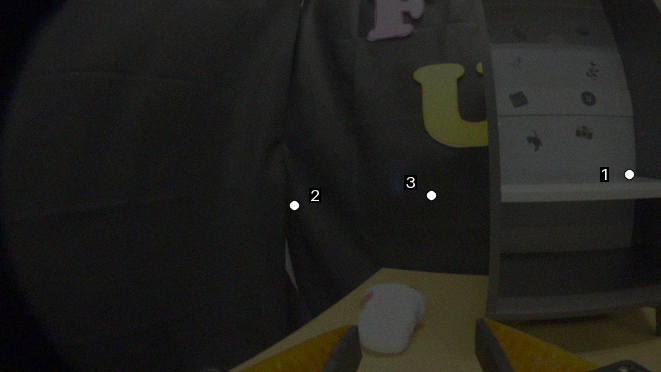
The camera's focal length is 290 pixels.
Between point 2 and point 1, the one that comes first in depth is point 1.
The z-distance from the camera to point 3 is 35.1 inches.
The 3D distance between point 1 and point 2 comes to 45.0 inches.
